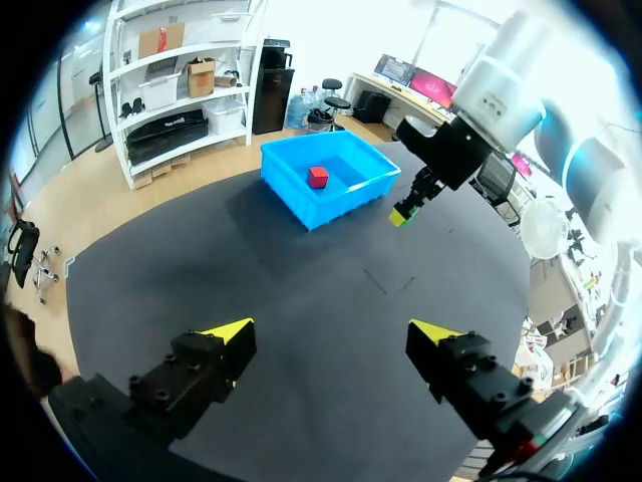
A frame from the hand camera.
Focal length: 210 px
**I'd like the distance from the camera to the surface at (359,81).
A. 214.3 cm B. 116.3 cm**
A

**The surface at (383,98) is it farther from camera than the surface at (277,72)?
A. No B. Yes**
B

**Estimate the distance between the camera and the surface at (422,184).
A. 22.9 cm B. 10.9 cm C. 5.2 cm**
A

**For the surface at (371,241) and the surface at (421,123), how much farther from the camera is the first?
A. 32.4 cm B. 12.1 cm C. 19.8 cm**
B

